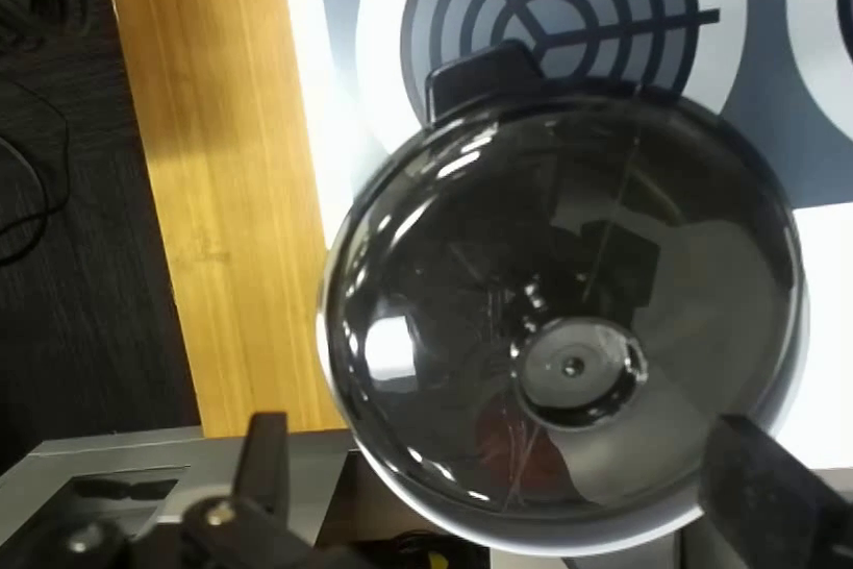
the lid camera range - 6.8 inches
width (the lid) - 4.3 inches
